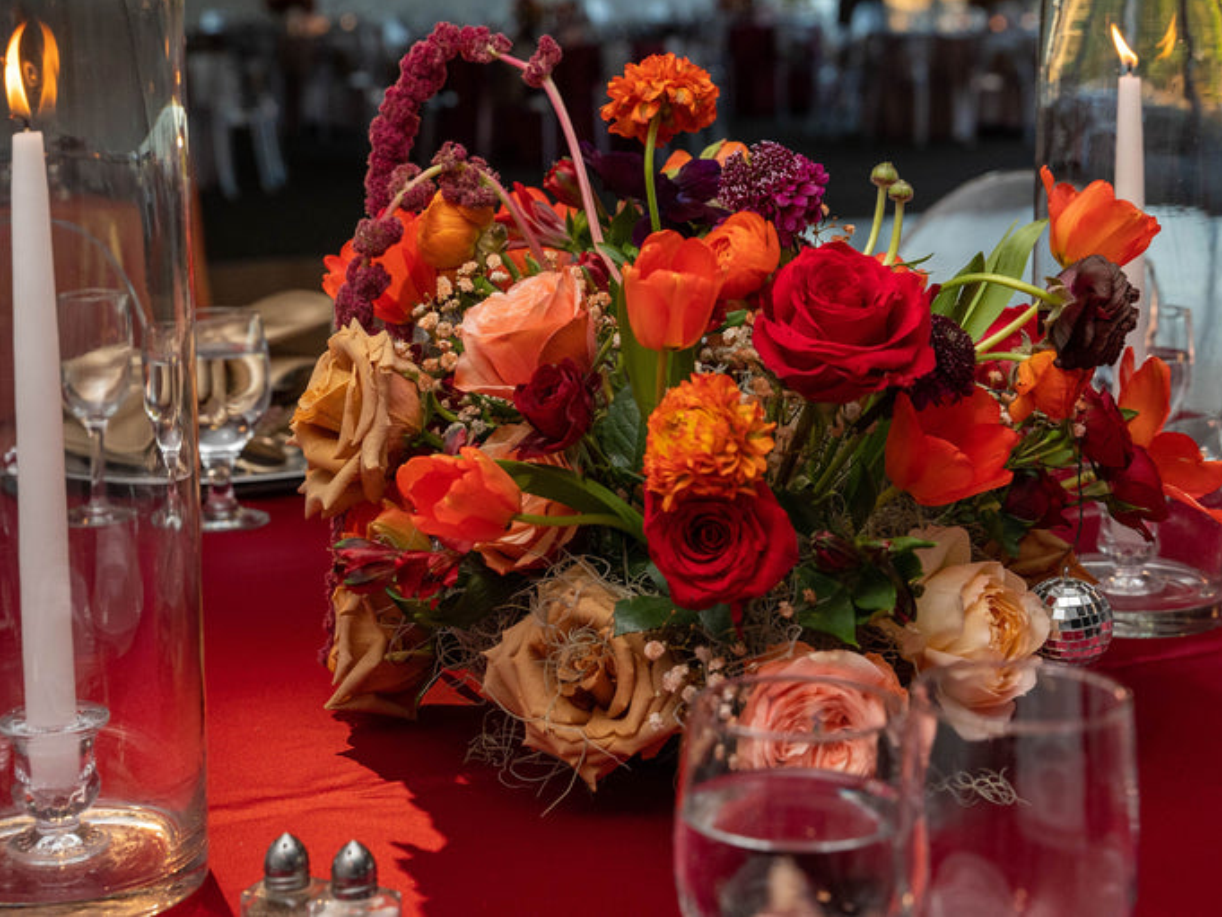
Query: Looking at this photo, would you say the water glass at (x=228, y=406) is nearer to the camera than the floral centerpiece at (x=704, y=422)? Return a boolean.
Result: False
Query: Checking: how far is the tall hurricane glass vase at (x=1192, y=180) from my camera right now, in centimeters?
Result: Its depth is about 178.5 cm.
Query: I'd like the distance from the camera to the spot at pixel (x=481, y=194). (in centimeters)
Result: Estimated at 152.3 cm.
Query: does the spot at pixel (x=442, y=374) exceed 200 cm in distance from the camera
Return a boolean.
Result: False
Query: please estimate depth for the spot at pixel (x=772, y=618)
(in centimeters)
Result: Approximately 141.5 cm.
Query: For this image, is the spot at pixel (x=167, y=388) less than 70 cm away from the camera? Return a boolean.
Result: False
